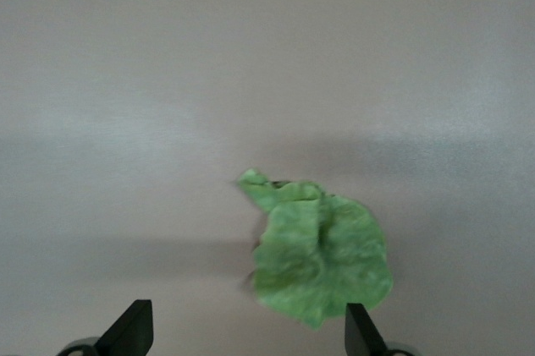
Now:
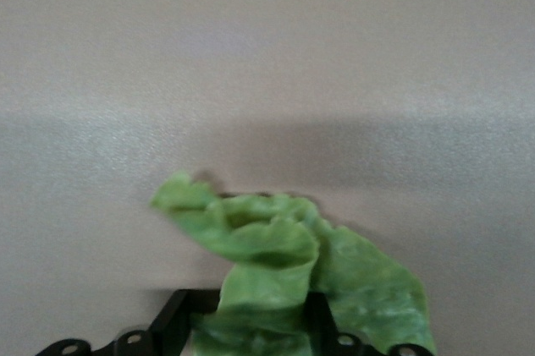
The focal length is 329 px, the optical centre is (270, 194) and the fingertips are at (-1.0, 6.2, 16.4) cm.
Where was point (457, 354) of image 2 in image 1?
[407, 282]
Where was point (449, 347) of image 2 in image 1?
[403, 278]
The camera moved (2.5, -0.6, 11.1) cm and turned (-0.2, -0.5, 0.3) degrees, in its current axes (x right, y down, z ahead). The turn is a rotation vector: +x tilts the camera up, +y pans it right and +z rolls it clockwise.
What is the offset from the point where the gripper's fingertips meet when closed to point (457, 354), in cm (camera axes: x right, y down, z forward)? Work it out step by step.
In image 1: (407, 282)
Lens distortion: small
Corrected for the turn = (407, 282) rotated by (0.2, 0.5, -0.3) degrees = (411, 280)
Parallax in y = 280 − 354 = -74 px
Pixels from centre = 280 − 194 = 86 px
Depth = (focal length × move down − pixels from centre × move ahead) / parallax = (329 × (-0.6) − 86 × 11.1) / (-74) = (-197.4 − 954.6) / (-74) = -1152 / (-74) = 15.6 cm
Right of the camera = (x − centre x) × depth / focal length = (457 − 270) × 15.6 / 329 = 8.9 cm
Down from the camera = (y − centre y) × depth / focal length = (354 − 194) × 15.6 / 329 = 7.6 cm
From the fingertips = (right, down, depth) − fingertips = (8.9, 7.6, 15.6) − (-1.0, 6.2, 16.4) = (9.9, 1.4, -0.8) cm
Between the fingers? no
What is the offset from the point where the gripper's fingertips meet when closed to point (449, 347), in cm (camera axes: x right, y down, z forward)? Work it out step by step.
In image 1: (403, 278)
Lens distortion: small
Corrected for the turn = (403, 278) rotated by (0.2, 0.5, -0.3) degrees = (407, 276)
Parallax in y = 276 − 347 = -71 px
Pixels from centre = 276 − 194 = 82 px
Depth = (focal length × move down − pixels from centre × move ahead) / parallax = (329 × (-0.6) − 82 × 11.1) / (-71) = (-197.4 − 910.2) / (-71) = -1107.6 / (-71) = 15.6 cm
Right of the camera ≈ 8.6 cm
Down from the camera ≈ 7.4 cm
From the fingertips = (right, down, depth) − fingertips = (8.6, 7.4, 15.6) − (-1.0, 6.2, 16.4) = (9.6, 1.2, -0.8) cm
Between the fingers? no
